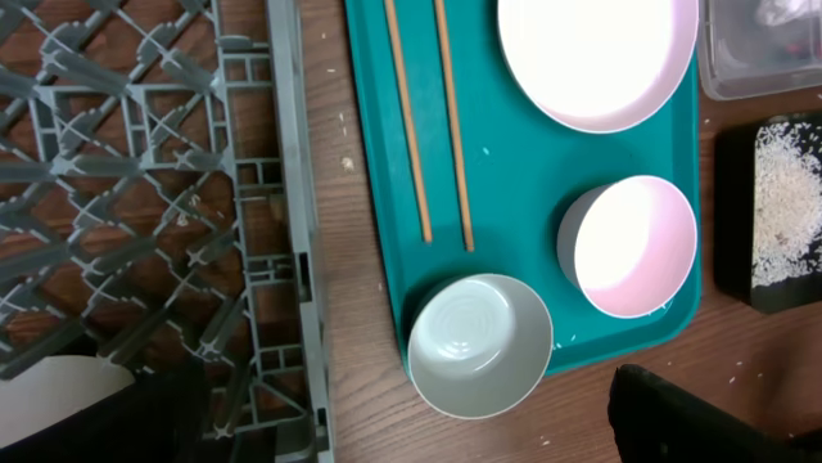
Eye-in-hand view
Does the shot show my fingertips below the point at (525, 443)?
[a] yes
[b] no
b
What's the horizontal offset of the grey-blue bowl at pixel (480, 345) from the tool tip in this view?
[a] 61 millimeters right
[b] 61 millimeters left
a
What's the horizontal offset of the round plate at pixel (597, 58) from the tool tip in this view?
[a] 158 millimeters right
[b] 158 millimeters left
a
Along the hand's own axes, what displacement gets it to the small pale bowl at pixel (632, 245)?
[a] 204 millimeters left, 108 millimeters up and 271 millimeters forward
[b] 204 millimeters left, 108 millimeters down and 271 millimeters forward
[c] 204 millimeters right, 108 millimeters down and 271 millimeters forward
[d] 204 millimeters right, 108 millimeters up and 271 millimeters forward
c
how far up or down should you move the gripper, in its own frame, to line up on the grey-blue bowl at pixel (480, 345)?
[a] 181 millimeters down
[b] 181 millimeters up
a
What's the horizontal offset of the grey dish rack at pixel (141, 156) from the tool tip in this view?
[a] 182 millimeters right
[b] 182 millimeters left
b
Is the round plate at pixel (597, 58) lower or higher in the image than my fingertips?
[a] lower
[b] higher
b
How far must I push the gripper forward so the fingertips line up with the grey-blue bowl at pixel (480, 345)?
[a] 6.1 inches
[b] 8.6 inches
b
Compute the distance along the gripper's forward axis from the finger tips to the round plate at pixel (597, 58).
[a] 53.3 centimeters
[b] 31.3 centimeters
b
